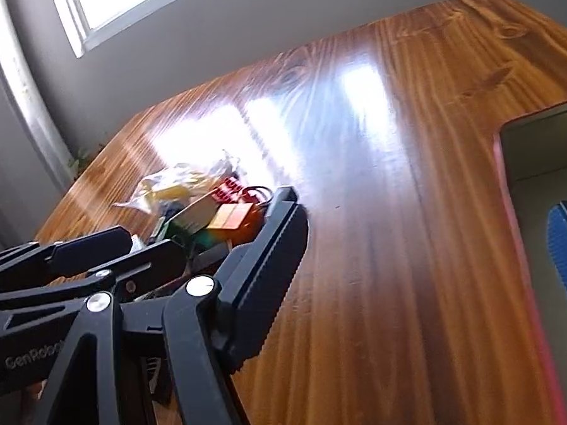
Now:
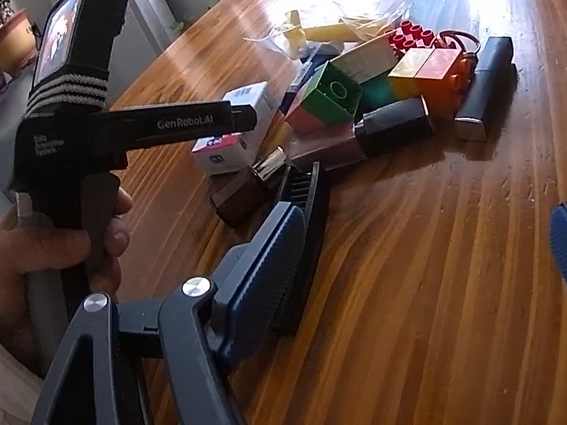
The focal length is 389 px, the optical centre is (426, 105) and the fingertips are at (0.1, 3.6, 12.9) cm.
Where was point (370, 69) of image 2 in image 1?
[200, 221]
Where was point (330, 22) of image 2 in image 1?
[173, 184]
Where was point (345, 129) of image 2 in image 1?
[184, 269]
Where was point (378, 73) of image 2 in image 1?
[205, 224]
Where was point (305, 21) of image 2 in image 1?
[156, 184]
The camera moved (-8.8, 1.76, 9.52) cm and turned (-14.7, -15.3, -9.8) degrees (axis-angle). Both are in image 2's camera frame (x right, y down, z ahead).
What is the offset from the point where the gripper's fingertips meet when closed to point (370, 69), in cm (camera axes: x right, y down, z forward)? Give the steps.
Match in image 1: (200, 221)
Lens distortion: too large to triangulate
Estimated depth ≈ 25.5 cm
Right of the camera = (x - centre x) × depth / focal length = (370 - 426) × 25.5 / 389 = -3.7 cm
Down from the camera = (y - centre y) × depth / focal length = (69 - 105) × 25.5 / 389 = -2.4 cm
Offset = (right, down, depth) - fingertips = (-3.7, -2.4, 25.5) - (0.1, 3.6, 12.9) = (-3.8, -6.0, 12.6) cm
Would the fingertips close on that exact spot? no
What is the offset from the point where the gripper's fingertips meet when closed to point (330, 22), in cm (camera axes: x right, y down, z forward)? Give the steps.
Match in image 1: (173, 184)
Lens distortion: too large to triangulate
Estimated depth ≈ 28.6 cm
Right of the camera ≈ -7.3 cm
Down from the camera ≈ -6.4 cm
Offset = (right, down, depth) - fingertips = (-7.3, -6.4, 28.6) - (0.1, 3.6, 12.9) = (-7.4, -10.0, 15.7) cm
Would the fingertips close on that exact spot? no
